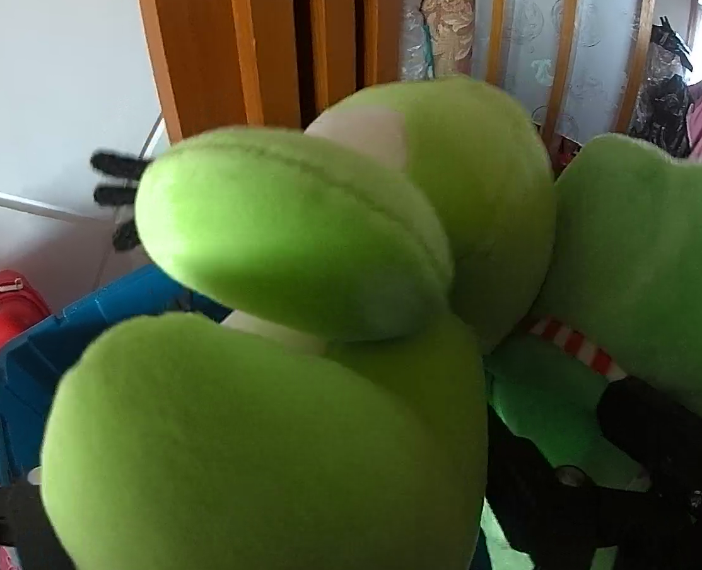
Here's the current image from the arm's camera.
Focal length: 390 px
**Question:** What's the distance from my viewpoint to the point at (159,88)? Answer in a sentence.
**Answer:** From the viewpoint of this photo, the point at (159,88) is 17.5in away.

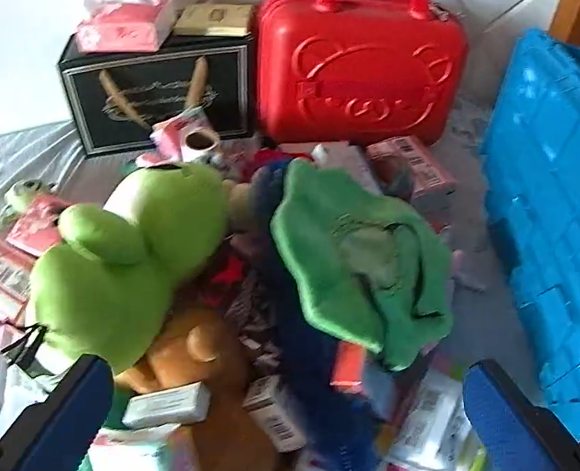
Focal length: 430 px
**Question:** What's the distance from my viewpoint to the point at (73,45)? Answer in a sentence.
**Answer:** From the viewpoint of this photo, the point at (73,45) is 20.1in away.

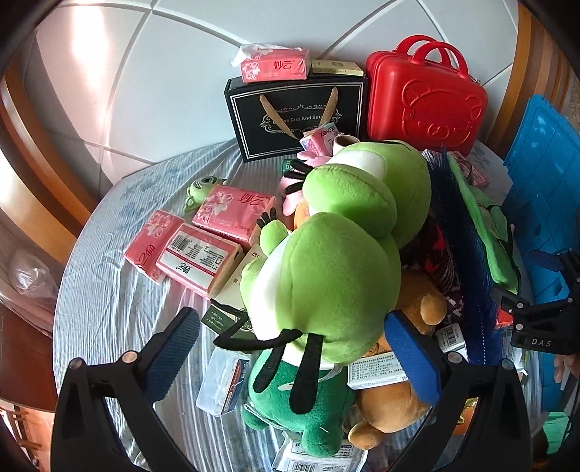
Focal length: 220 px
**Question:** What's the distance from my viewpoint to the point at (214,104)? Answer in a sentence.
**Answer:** From the viewpoint of this photo, the point at (214,104) is 16.9in away.

